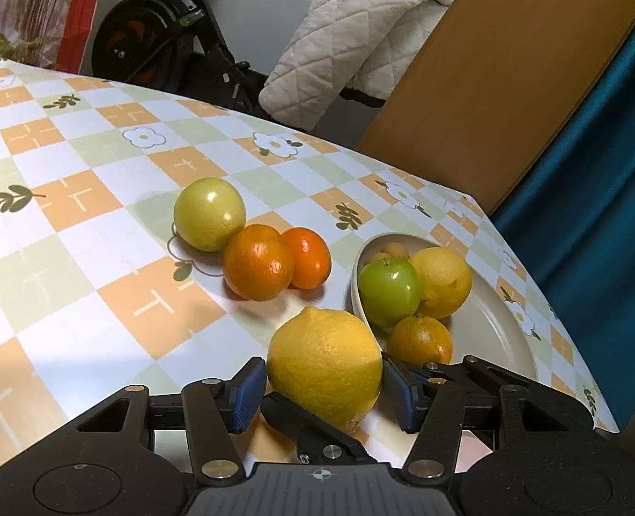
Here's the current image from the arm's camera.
**The green apple near 390,291 is how far from the camera?
(A) 0.219 metres
(B) 0.352 metres
(C) 0.136 metres
(D) 0.084 metres**
A

**Guess how far the orange near 420,341 is from the lens.
(A) 0.399 metres
(B) 0.201 metres**
B

**In terms of distance to the camera, which is greater: the checked tablecloth near 74,257 or the cream plate near 505,337?
(A) the cream plate
(B) the checked tablecloth**
A

**Quick one: depth of the smaller lemon near 441,281?
(A) 0.137 metres
(B) 0.434 metres
(C) 0.244 metres**
C

**Estimate the real-world distance between the point at 430,172 and the yellow-green apple near 210,213.
(A) 0.290 metres
(B) 0.587 metres
(C) 0.071 metres
(D) 0.144 metres**
B

**depth from camera for the point at 564,320
(A) 0.530 metres
(B) 0.206 metres
(C) 0.330 metres
(D) 0.128 metres**
A

**How far is the green apple near 390,291 from the big lemon near 325,368?
(A) 0.094 metres
(B) 0.146 metres
(C) 0.060 metres**
A

**depth from camera for the yellow-green apple near 210,213
(A) 0.100 metres
(B) 0.206 metres
(C) 0.872 metres
(D) 0.423 metres**
B

